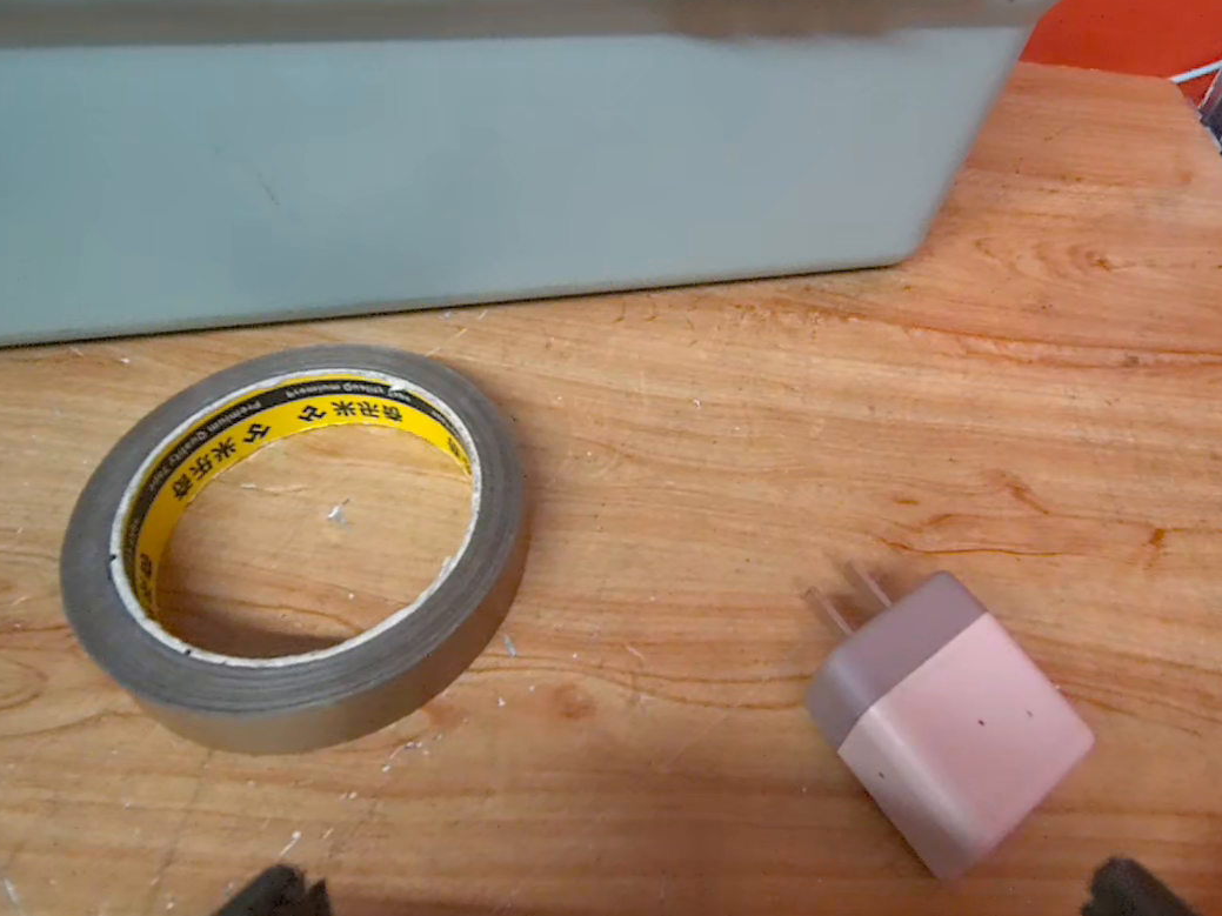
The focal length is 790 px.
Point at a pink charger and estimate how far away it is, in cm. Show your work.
Location: (947, 720)
Edge pixels: (847, 762), (1008, 633)
Size in pixels = sqrt((1008 - 847)^2 + (762 - 633)^2) = 206 px
Real size ≈ 4.3 cm
Distance from the camera = focal length * real size / size in pixels = 790 * 4.3 / 206 = 16.5 cm
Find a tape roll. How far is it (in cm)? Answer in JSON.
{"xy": [327, 695], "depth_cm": 15.8}
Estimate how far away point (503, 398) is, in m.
0.234
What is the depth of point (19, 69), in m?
0.161
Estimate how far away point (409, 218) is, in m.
0.214
